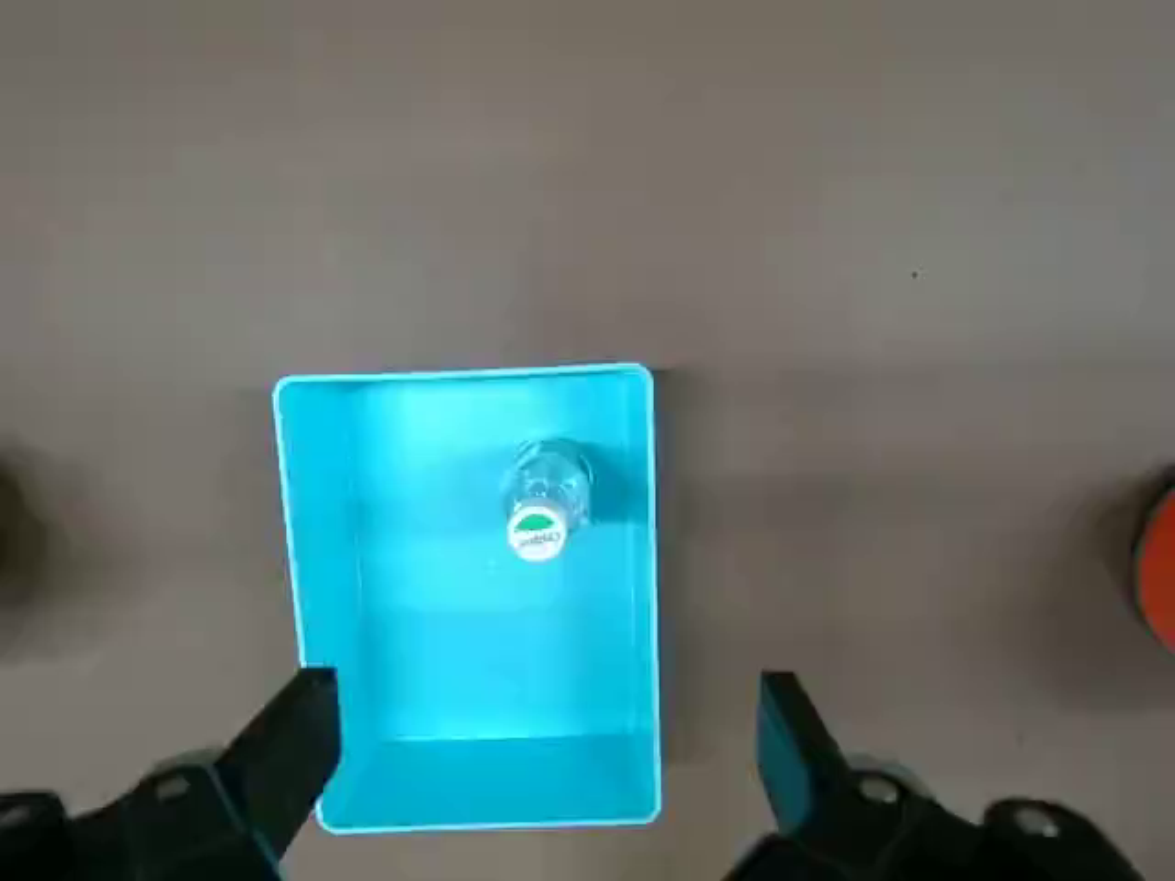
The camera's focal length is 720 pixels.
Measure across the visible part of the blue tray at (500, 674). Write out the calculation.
Real span ≈ 32.9 cm
Edges: (462, 373), (478, 826)
Apparent span = √((478 − 462)² + (826 − 373)²) = 453 px
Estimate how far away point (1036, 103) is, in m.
0.517
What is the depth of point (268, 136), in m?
0.517
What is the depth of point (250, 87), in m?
0.511
